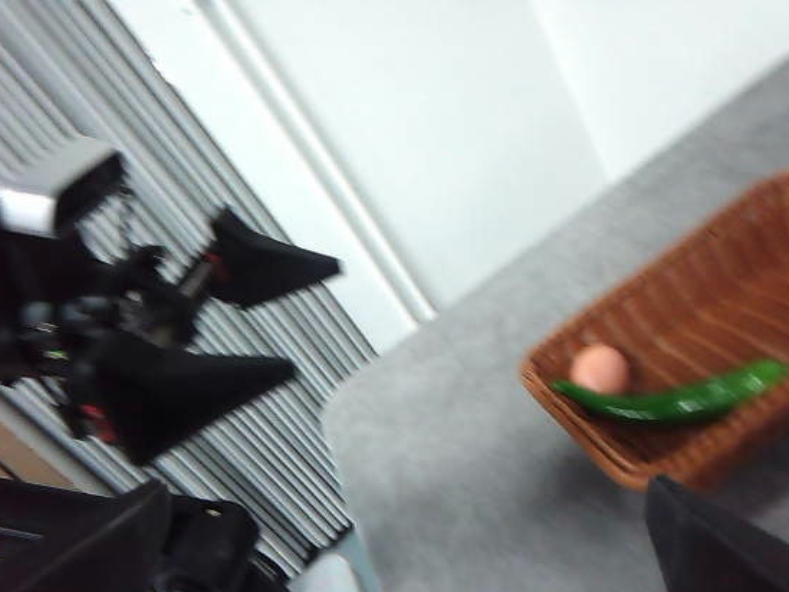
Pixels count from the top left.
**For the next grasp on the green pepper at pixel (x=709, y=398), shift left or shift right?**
I'd say right.

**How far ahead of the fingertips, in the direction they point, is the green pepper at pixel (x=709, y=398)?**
Something like 11.5 inches.

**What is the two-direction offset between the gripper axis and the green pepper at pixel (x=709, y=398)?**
Move 8.1 inches to the right and 4.8 inches down.

